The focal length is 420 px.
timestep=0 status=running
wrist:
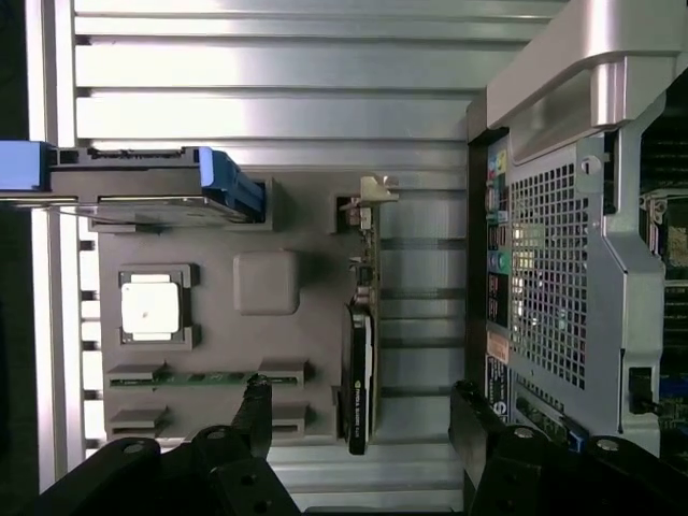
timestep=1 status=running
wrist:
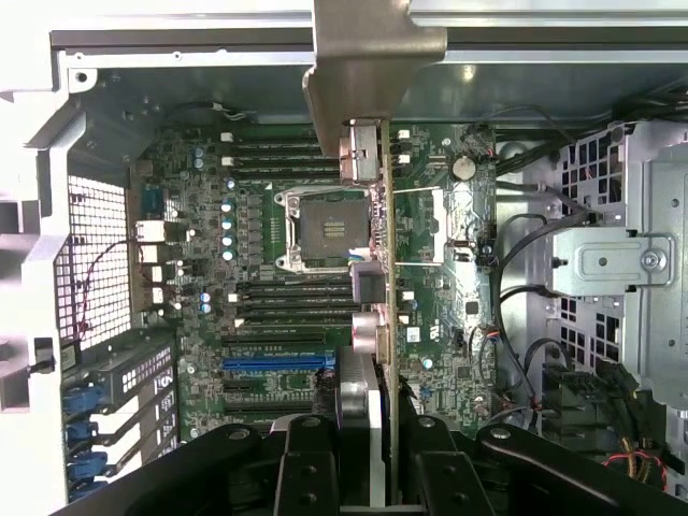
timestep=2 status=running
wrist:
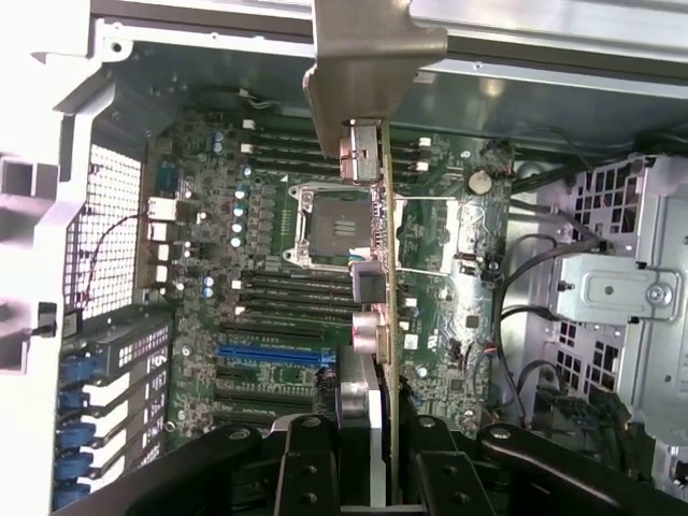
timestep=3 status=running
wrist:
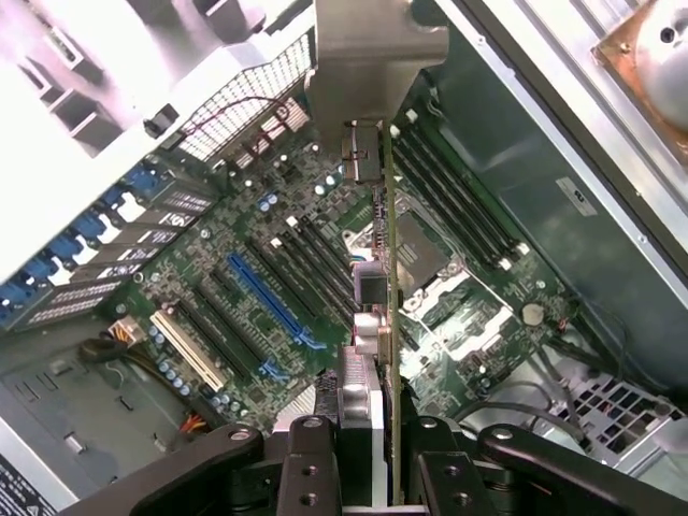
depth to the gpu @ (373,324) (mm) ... 135
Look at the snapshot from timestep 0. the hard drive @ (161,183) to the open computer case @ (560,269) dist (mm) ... 199
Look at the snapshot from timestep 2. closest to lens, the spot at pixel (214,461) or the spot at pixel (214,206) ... spot at pixel (214,461)
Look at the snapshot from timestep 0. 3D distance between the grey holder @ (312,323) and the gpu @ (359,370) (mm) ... 84
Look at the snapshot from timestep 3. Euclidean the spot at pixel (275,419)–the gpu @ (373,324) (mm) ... 279
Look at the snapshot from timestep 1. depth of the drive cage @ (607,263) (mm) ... 294
